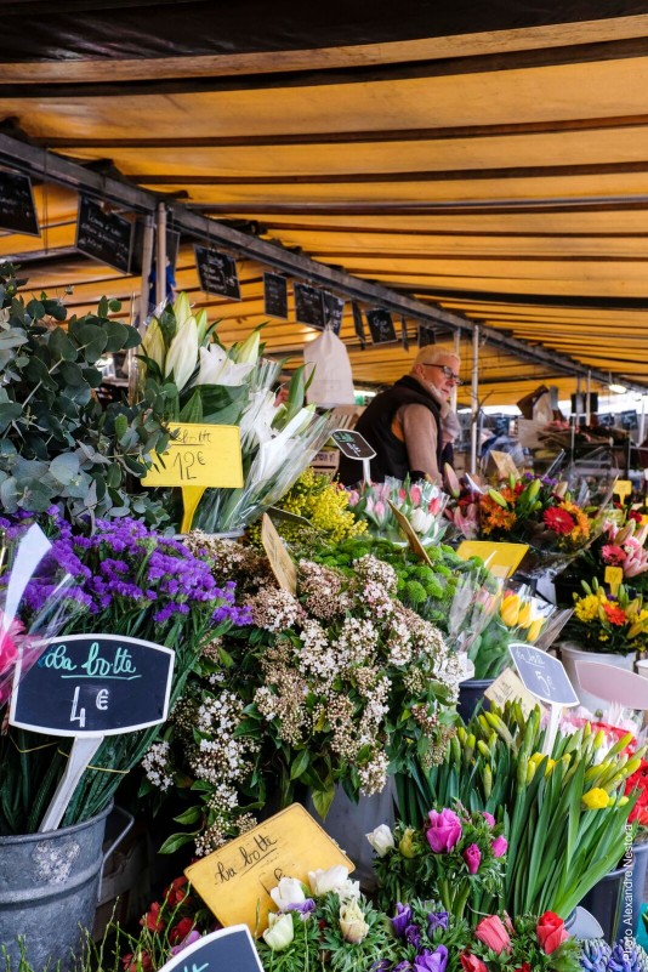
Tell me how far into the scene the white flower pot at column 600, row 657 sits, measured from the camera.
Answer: 3.14 m.
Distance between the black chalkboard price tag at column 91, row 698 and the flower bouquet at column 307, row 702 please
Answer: 0.33 m.
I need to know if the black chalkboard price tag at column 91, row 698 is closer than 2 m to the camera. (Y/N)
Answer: Y.
